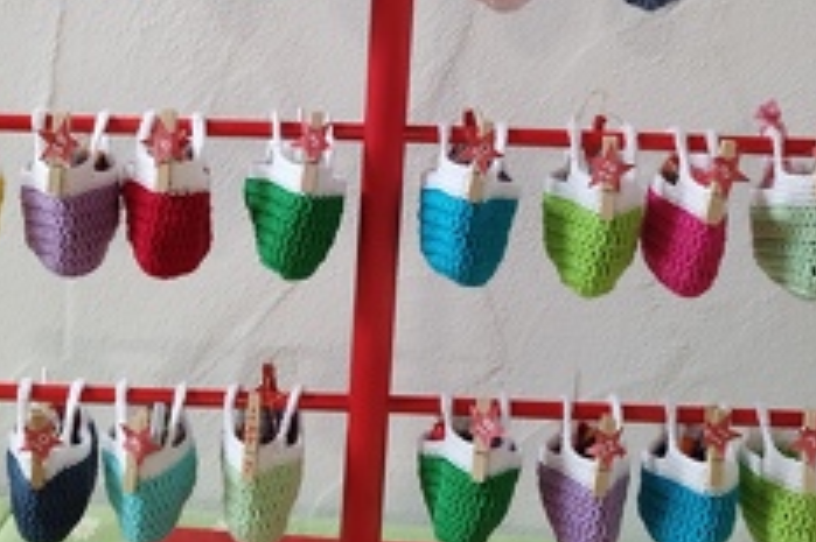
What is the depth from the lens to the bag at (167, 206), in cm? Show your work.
Edges: (162, 113), (171, 280)
Physical size parallel to the image plane ≈ 9.6 cm
Apparent size = √((171 − 162)² + (280 − 113)²) = 167 px
Focal length ≈ 1180 px
Distance = focal length × physical size ÷ apparent size = 1180 × 9.6 ÷ 167 = 67.8 cm
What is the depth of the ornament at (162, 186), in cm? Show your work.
Edges: (159, 113), (171, 280)
Physical size parallel to the image plane ≈ 9.6 cm
Apparent size = √((171 − 159)² + (280 − 113)²) = 167 px
Distance = focal length × physical size ÷ apparent size = 1180 × 9.6 ÷ 167 = 67.8 cm
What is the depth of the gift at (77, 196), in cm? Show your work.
Edges: (64, 115), (64, 278)
Physical size parallel to the image plane ≈ 9.6 cm
Apparent size = 278 − 115 = 163 px
Distance = focal length × physical size ÷ apparent size = 1180 × 9.6 ÷ 163 = 69.5 cm
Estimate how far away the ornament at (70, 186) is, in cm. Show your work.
Edges: (66, 116), (66, 278)
Physical size parallel to the image plane ≈ 9.6 cm
Apparent size = 278 − 116 = 162 px
Distance = focal length × physical size ÷ apparent size = 1180 × 9.6 ÷ 162 = 69.9 cm
